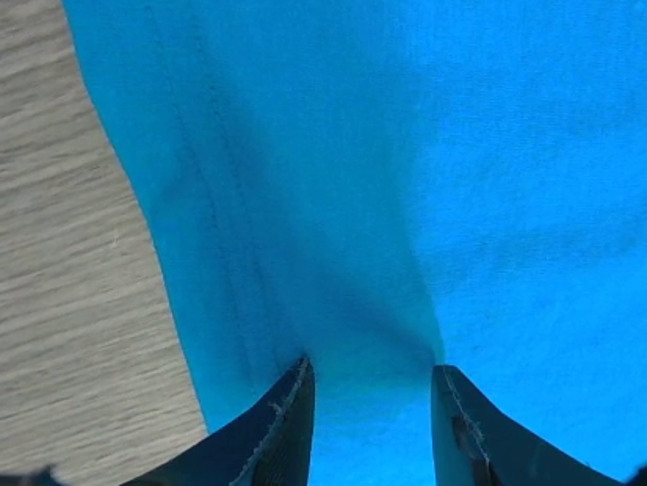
I'd like the distance from the camera to the spot at pixel (289, 24). Use a full sentence.

The spot at pixel (289, 24) lies at roughly 12.1 centimeters from the camera.

Based on this photo, what's the distance between the spot at pixel (610, 309) and the spot at pixel (58, 165)? Use a full sentence.

distance from the spot at pixel (610, 309) to the spot at pixel (58, 165) is roughly 12.9 centimeters

Please report the distance between the lens and the spot at pixel (58, 165). Use a full sentence.

The distance between the lens and the spot at pixel (58, 165) is 13.0 centimeters.

What's the distance to the spot at pixel (610, 309) from the camera position? Use a full sentence.

The spot at pixel (610, 309) appears at a camera distance of 14.7 centimeters.

